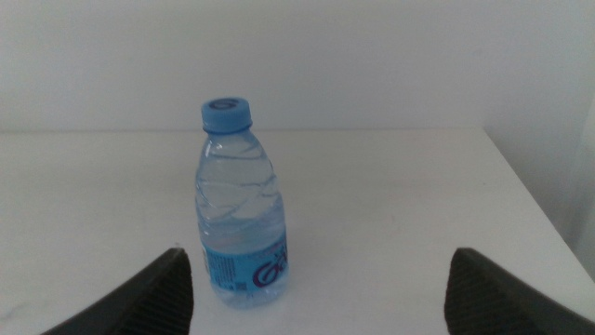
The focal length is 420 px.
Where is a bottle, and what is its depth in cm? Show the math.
Location: (240, 213)
Edges: (196, 208), (281, 196)
Apparent size = √((281 − 196)² + (208 − 196)²) = 86 px
True size ≈ 6.3 cm
Distance = focal length × true size / apparent size = 420 × 6.3 / 86 = 30.8 cm
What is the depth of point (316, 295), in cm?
34.4
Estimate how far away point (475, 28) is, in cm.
56.2
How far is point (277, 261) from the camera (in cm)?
32.0
